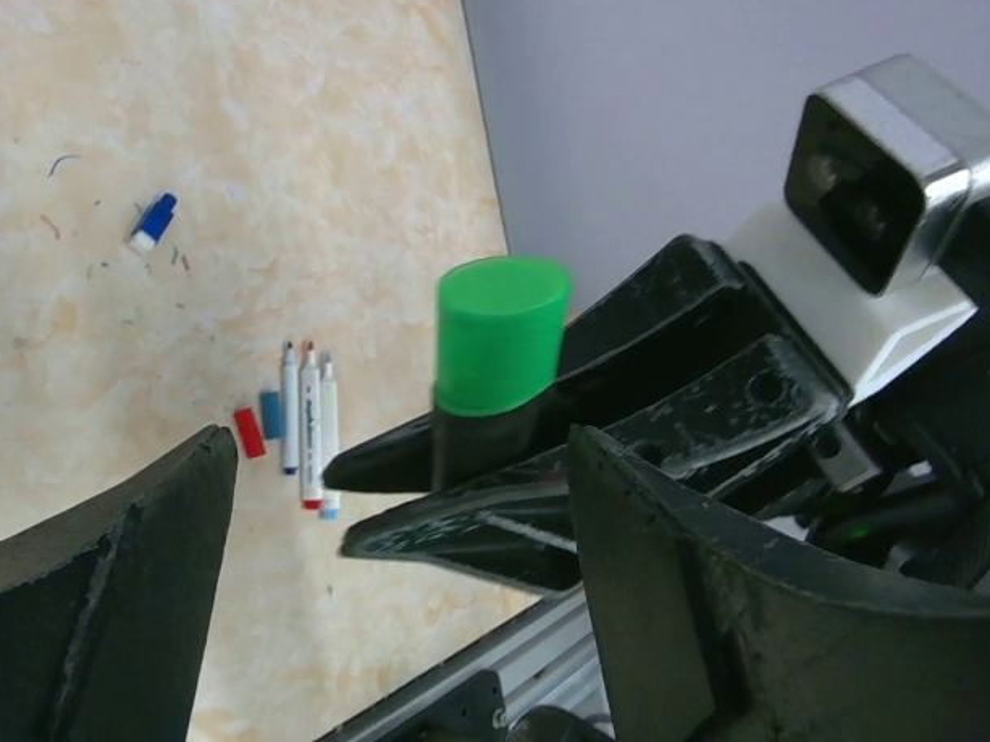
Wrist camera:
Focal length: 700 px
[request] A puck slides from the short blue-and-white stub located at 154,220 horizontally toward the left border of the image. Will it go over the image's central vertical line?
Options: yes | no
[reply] no
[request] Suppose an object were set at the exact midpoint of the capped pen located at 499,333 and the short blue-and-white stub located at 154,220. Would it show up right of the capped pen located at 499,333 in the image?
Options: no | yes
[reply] no
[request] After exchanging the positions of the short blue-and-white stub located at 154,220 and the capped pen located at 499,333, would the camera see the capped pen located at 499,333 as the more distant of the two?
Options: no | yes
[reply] yes
